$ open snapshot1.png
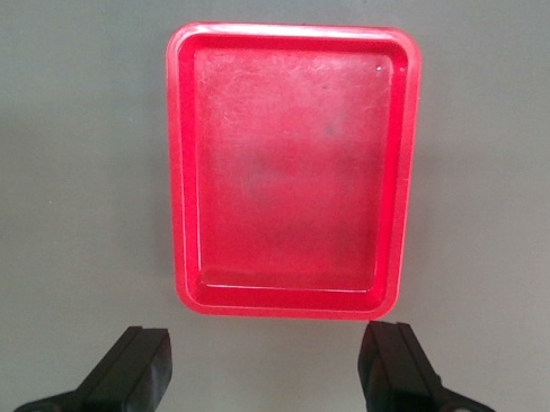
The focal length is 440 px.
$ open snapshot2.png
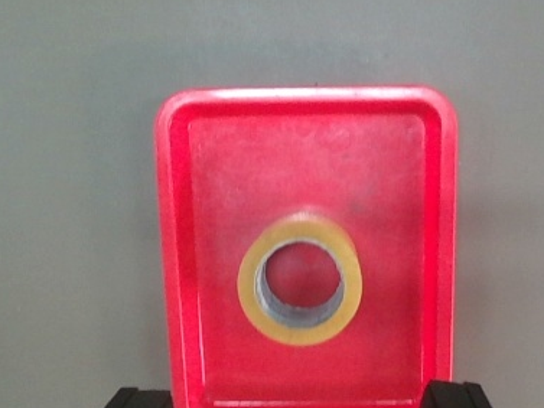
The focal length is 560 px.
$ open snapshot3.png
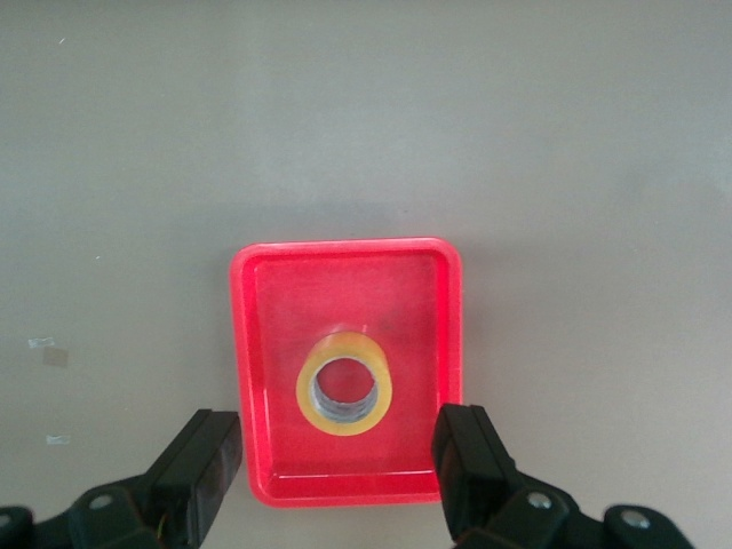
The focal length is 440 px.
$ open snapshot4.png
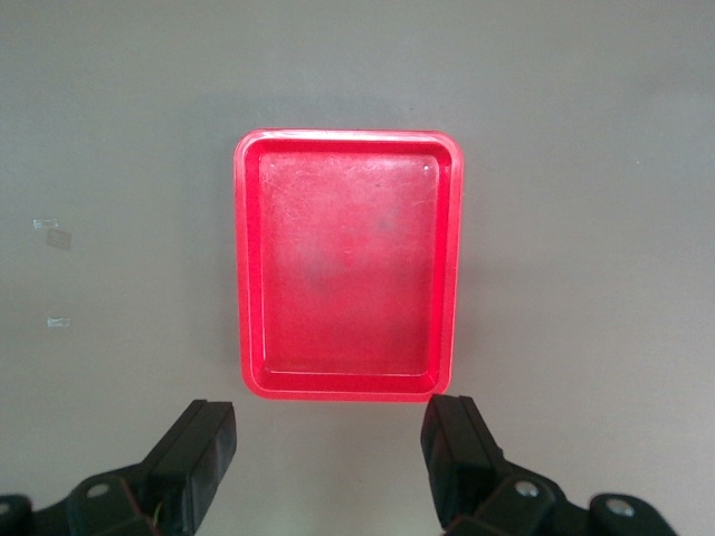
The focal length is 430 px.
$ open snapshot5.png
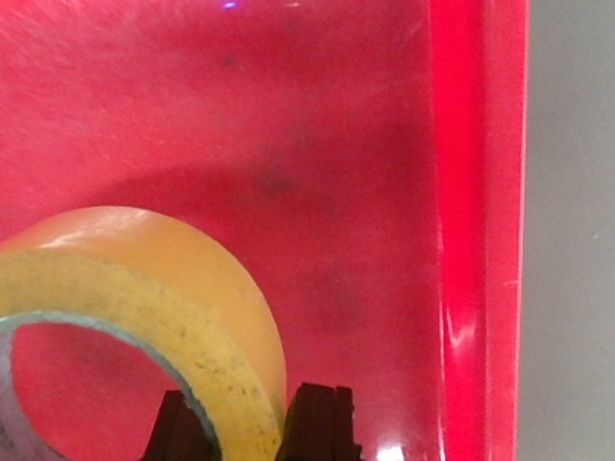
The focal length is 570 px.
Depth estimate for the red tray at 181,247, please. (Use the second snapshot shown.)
52.7cm
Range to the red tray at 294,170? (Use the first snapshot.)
50.7cm
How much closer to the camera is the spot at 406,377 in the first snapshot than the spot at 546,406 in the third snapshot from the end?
42.3cm
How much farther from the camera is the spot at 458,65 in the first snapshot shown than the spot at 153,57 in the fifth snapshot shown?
26.2cm
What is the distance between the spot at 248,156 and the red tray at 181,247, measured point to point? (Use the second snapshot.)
10.5cm
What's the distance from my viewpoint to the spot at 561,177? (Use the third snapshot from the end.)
51.9cm
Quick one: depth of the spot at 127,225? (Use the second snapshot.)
55.5cm
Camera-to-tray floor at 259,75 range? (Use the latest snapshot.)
20.6cm
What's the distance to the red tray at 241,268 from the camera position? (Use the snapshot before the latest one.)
52.4cm
